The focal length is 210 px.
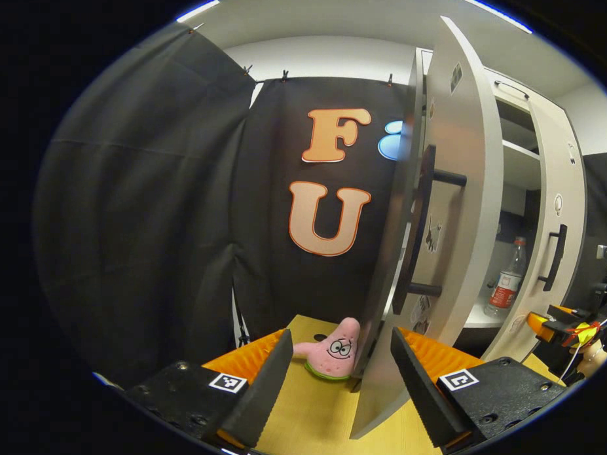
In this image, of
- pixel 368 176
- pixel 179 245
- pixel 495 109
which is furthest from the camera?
pixel 368 176

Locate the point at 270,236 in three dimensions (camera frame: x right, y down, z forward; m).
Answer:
(-0.135, 0.038, 0.831)

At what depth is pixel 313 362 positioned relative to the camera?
1.416 ft

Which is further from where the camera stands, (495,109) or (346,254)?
(346,254)

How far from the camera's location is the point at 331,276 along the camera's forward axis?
0.761 m

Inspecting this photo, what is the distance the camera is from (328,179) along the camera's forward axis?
29.72 inches

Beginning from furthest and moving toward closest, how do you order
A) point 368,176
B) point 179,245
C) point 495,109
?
point 368,176 → point 179,245 → point 495,109

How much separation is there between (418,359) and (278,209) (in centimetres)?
77.2

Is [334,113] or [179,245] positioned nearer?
[179,245]

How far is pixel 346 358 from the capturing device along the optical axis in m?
0.405

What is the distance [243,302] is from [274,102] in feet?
3.384

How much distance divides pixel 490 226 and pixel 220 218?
79.9cm

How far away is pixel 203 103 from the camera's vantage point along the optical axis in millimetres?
610

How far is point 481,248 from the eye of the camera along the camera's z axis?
3.53 inches

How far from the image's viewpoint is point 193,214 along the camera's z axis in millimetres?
666

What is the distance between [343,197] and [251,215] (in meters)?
0.359

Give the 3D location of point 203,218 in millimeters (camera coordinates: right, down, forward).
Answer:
(-367, -39, 700)

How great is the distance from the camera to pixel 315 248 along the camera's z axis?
2.544ft

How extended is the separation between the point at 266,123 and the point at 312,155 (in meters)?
0.292

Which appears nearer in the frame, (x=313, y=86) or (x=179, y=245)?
(x=179, y=245)

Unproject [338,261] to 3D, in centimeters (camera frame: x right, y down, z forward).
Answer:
(12.8, 14.2, 75.0)

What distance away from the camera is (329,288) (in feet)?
2.512

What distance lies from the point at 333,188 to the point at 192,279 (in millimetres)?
640
